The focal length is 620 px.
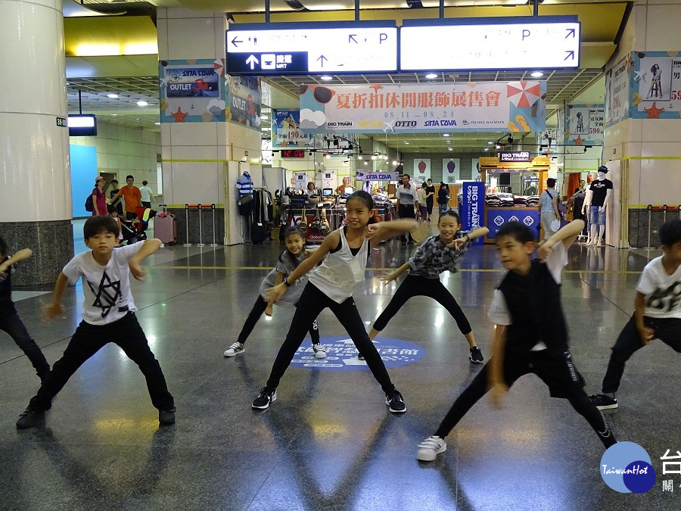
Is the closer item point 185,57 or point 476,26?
point 476,26

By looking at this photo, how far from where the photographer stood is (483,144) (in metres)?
46.9

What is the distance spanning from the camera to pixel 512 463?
11.1ft

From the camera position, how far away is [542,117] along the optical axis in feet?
46.1

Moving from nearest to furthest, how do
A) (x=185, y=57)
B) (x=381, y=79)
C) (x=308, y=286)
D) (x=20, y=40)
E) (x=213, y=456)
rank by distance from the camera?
(x=213, y=456) < (x=308, y=286) < (x=20, y=40) < (x=185, y=57) < (x=381, y=79)

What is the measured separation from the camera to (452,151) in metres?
54.3

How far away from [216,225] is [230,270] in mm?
5340

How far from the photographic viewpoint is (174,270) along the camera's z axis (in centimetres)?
1157

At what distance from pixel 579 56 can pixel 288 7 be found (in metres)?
6.70

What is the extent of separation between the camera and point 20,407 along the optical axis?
14.6ft

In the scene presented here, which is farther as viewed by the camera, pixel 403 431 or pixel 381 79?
pixel 381 79

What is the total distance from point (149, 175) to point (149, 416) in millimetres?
35020

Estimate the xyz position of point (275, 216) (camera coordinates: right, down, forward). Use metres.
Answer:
(-1.96, -1.18, 18.79)

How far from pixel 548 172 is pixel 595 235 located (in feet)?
68.5

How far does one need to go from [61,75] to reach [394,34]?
5.28 m

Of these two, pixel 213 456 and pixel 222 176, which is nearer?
pixel 213 456

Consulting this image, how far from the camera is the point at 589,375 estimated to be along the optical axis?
490 cm

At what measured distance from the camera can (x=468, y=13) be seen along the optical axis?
1406 cm

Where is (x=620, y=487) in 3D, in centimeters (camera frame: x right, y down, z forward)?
(141, 117, 305)

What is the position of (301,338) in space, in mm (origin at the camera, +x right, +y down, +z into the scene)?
(-264, 565, 4263)

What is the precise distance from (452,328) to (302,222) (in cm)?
1010

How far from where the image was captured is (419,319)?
7280 mm

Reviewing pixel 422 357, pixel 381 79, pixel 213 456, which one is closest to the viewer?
pixel 213 456
